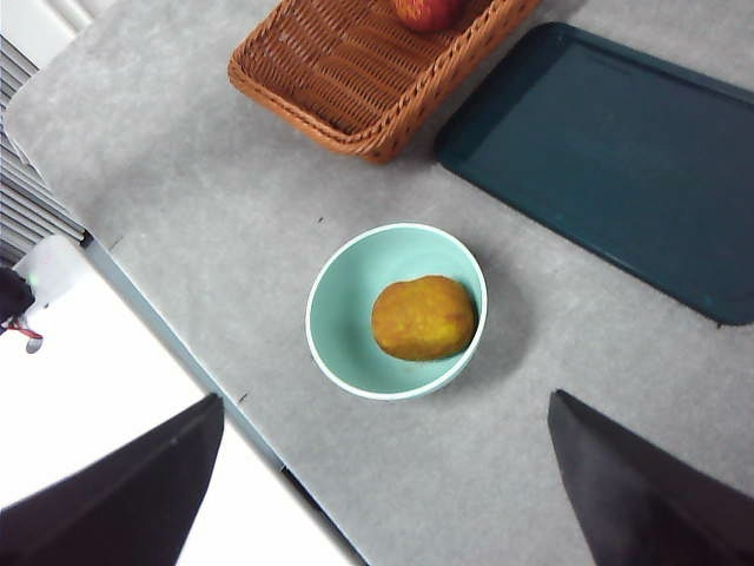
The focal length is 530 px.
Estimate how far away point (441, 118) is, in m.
0.463
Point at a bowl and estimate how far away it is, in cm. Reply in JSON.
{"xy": [354, 317], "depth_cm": 38.6}
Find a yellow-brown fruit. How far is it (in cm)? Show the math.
Location: (424, 315)
Edge pixels: (415, 279), (431, 359)
Size in pixels = √((431 - 415)² + (359 - 279)²) = 82 px
Actual size ≈ 5.5 cm
Depth = focal length × actual size / size in pixels = 530 × 5.5 / 82 = 35.5 cm
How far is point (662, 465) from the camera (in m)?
0.086
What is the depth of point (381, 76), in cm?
49.4
